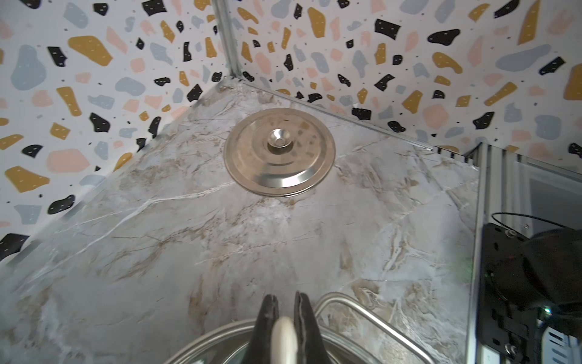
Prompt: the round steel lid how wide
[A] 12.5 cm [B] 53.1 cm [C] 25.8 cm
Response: C

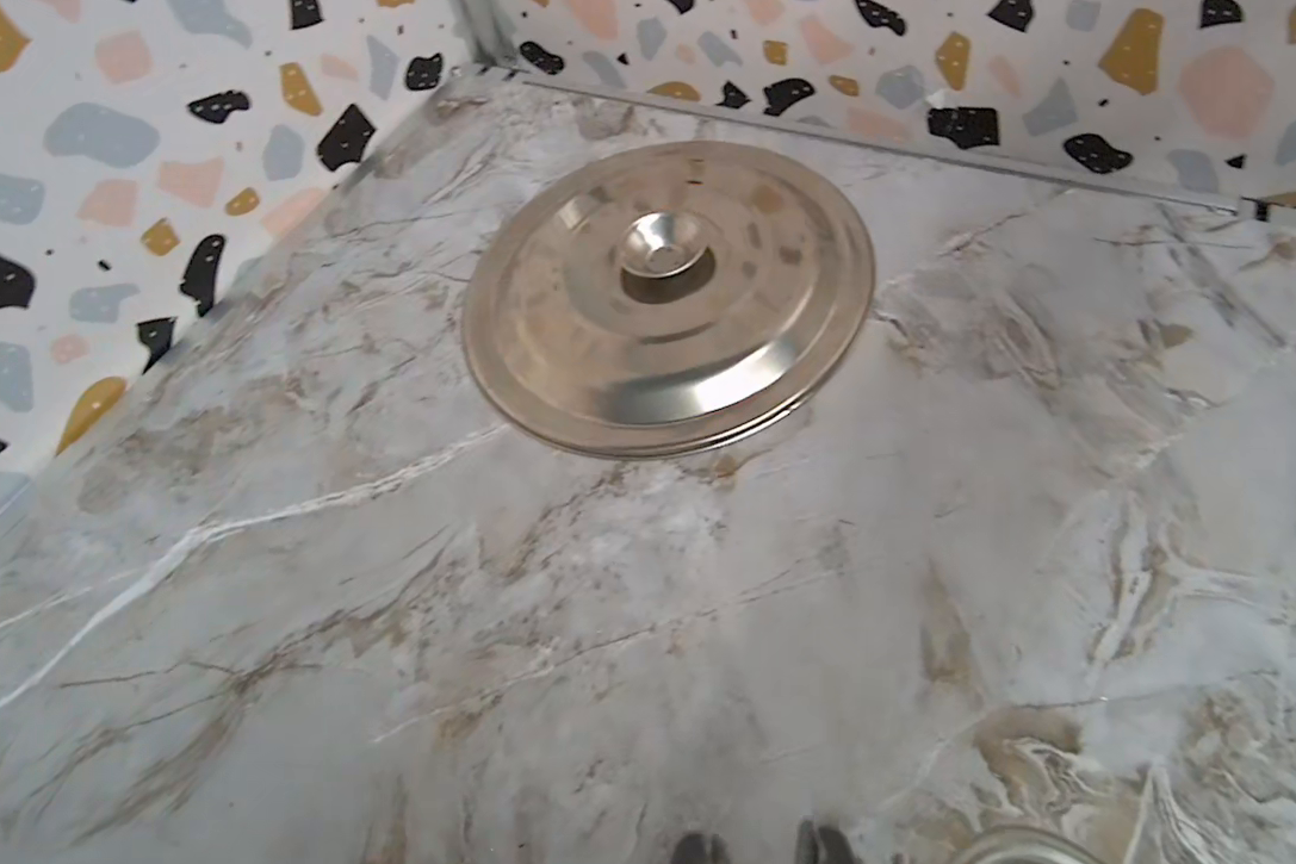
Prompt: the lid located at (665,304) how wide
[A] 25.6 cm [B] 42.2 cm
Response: A

